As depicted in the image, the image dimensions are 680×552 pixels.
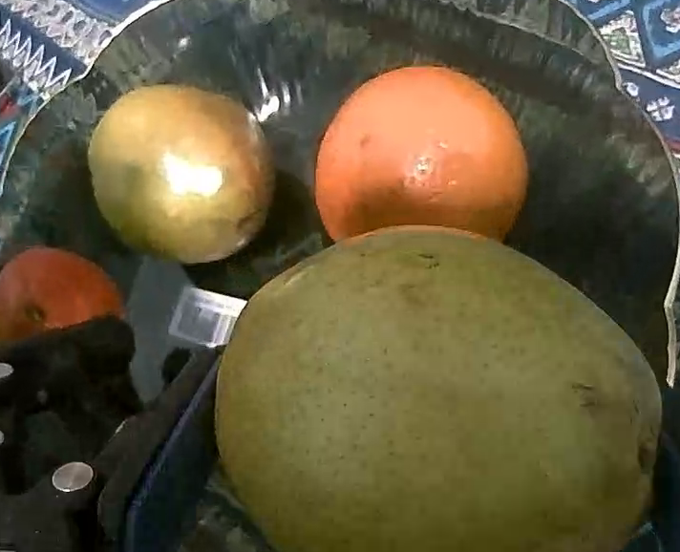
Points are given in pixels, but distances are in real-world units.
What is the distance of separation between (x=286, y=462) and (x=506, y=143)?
104 millimetres

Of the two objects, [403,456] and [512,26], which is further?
[512,26]

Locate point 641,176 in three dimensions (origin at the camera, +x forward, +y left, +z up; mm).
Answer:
(133, -75, 24)

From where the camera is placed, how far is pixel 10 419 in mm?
113

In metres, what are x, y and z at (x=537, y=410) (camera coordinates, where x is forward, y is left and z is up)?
(0.080, -0.028, -0.020)

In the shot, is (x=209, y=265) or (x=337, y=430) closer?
(x=337, y=430)

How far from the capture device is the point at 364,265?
0.097 meters

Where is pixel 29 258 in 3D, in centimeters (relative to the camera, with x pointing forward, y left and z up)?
(16.7, 9.8, 0.3)

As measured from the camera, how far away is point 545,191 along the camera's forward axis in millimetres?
163

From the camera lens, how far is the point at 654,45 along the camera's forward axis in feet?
0.610

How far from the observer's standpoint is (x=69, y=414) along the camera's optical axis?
144mm

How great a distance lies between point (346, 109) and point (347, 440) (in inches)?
4.33

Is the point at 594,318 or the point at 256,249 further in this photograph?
the point at 256,249

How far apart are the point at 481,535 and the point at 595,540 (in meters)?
0.020

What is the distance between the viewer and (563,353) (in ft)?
0.276

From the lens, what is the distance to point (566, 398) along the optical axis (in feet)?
0.265

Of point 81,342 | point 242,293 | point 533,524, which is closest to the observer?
point 533,524

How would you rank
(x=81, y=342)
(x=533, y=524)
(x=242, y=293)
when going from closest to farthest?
(x=533, y=524) < (x=81, y=342) < (x=242, y=293)

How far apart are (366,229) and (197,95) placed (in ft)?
0.268

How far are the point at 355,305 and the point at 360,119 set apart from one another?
0.086 meters

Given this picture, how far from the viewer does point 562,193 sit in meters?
0.158

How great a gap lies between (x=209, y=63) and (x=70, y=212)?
0.282ft

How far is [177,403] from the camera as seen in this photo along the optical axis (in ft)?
0.328
